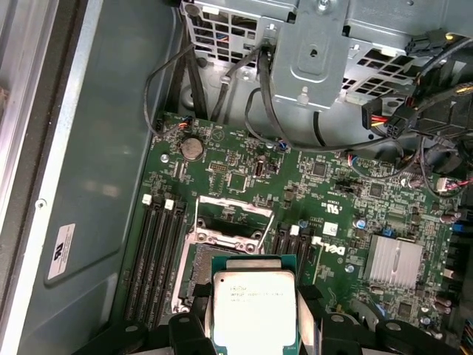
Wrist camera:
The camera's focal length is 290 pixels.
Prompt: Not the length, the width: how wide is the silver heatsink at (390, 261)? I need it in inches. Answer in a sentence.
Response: A grasp on the silver heatsink at (390, 261) requires a jaw opening of about 2 inches.

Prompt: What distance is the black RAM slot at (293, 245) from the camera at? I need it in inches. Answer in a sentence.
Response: Along the camera's viewing axis, the black RAM slot at (293, 245) is 11 inches out.

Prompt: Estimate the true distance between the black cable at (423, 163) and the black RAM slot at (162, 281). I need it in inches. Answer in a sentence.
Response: The Euclidean distance from the black cable at (423, 163) to the black RAM slot at (162, 281) measures 11 inches.

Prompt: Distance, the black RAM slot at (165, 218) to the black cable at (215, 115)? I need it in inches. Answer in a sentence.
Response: Measured in 3D, the distance from the black RAM slot at (165, 218) to the black cable at (215, 115) is 4 inches.

